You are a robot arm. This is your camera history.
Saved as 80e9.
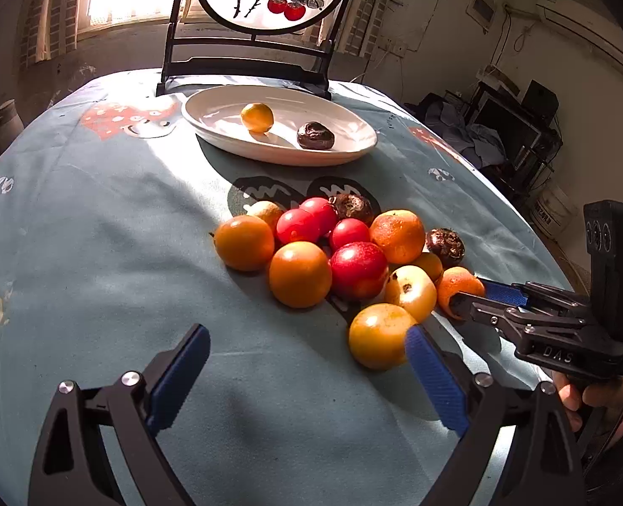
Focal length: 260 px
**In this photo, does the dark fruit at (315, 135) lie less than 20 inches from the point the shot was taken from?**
yes

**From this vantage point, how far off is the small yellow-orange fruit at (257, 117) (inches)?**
10.4 inches

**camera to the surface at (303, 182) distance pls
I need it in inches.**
9.8 inches

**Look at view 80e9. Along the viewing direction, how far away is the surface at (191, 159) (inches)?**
8.9 inches

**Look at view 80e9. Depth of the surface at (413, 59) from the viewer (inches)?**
41.4 inches

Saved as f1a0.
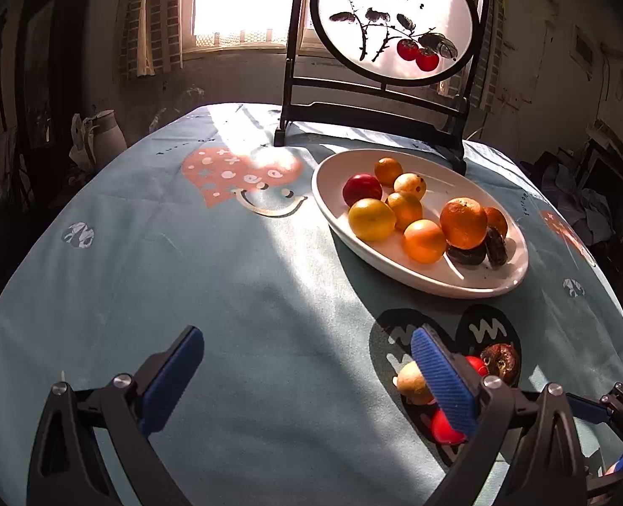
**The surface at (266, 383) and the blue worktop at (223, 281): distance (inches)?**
3.3 inches

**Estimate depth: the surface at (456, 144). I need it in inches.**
16.7 inches

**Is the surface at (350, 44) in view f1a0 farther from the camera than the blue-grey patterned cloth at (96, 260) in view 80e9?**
yes

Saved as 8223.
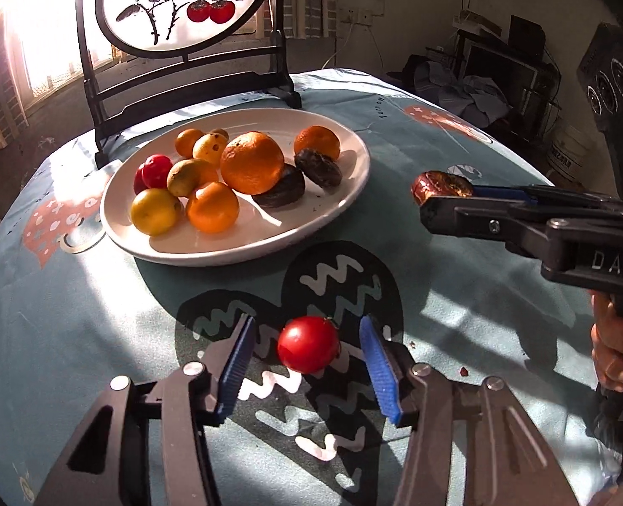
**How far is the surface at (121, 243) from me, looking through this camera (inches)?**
5.5 inches

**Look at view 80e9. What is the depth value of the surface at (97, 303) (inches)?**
4.5 inches

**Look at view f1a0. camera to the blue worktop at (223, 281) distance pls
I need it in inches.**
7.3 inches

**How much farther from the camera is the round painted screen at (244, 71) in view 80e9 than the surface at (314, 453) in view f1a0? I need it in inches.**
12.6 inches

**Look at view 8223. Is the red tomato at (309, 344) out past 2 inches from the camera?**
yes

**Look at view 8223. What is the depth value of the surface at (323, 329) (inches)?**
4.5 inches

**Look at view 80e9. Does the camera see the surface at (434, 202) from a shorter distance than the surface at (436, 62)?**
yes

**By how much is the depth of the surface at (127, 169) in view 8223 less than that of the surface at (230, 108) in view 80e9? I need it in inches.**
4.2 inches

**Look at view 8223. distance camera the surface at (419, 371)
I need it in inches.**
2.9 inches

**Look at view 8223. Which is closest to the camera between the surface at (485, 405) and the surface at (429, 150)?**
the surface at (485, 405)

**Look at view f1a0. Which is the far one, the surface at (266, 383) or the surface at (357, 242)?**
the surface at (357, 242)

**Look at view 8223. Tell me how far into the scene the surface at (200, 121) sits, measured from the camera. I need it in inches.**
11.1 inches

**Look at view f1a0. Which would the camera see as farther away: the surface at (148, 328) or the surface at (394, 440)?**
the surface at (148, 328)

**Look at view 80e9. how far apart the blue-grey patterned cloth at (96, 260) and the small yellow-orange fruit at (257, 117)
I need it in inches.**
8.9 inches

